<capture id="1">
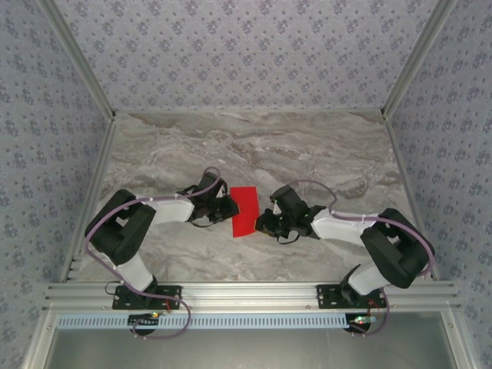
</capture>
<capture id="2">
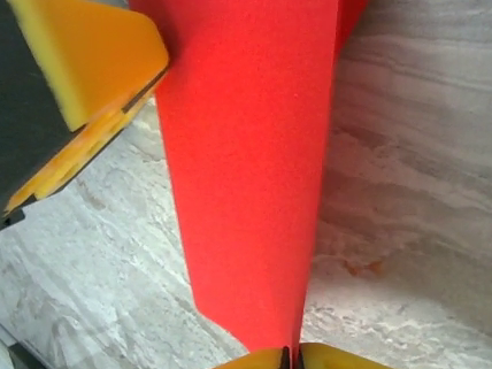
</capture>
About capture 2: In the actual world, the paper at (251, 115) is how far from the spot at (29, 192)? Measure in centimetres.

6.4 cm

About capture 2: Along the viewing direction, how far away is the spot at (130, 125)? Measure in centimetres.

17.6 cm

